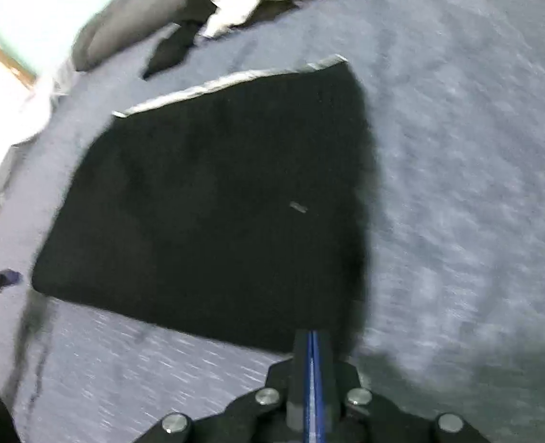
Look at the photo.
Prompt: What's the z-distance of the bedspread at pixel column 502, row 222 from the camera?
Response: 15.2 cm

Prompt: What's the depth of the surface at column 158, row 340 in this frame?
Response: 21.5 cm

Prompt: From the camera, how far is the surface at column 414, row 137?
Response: 21.6 cm

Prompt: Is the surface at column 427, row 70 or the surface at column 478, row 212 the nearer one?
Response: The surface at column 478, row 212

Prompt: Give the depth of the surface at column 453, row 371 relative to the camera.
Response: 12.5 cm

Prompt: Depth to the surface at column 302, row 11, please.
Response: 45.2 cm

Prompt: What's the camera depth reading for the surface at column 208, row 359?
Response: 18.9 cm

